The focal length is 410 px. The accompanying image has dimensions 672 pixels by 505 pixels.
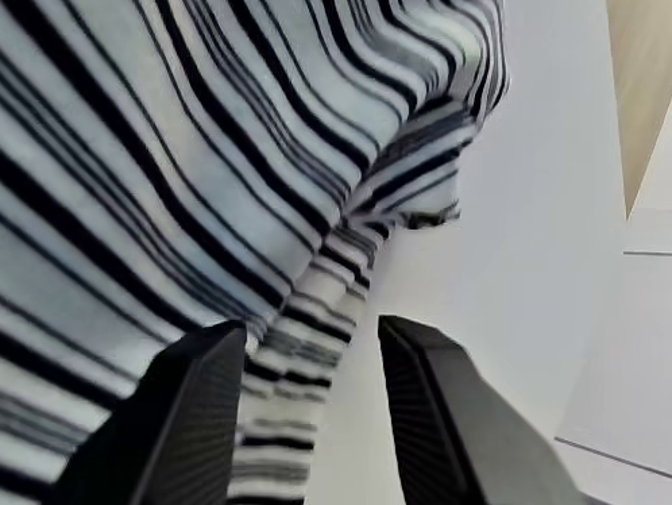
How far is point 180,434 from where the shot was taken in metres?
0.062

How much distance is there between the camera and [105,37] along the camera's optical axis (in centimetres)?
9.4

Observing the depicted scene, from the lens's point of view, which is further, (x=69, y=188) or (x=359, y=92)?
(x=359, y=92)

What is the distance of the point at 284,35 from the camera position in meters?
0.124

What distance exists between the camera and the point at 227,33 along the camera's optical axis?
114 millimetres

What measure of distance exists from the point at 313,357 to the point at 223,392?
7.2 centimetres

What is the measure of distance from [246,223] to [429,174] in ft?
0.262

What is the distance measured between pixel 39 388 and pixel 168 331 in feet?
0.104

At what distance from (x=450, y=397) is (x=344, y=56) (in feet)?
0.368

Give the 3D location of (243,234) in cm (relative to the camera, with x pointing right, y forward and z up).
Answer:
(-2.7, 12.1, 0.5)

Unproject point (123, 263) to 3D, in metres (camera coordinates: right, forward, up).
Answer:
(-0.055, 0.105, -0.003)

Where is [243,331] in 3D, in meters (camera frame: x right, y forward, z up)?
(-0.022, 0.094, -0.018)

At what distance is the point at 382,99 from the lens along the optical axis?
13.9 centimetres

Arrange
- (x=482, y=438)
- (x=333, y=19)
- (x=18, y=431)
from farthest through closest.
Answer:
1. (x=333, y=19)
2. (x=18, y=431)
3. (x=482, y=438)

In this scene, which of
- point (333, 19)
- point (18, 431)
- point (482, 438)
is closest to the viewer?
point (482, 438)

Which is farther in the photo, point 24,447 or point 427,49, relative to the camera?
point 427,49

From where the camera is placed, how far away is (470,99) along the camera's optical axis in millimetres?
160

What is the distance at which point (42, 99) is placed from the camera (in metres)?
0.091

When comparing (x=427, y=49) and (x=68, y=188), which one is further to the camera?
(x=427, y=49)

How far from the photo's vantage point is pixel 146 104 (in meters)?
0.102

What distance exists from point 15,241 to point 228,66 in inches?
2.73

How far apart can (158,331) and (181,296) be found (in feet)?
0.037

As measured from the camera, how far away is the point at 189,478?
0.207 ft
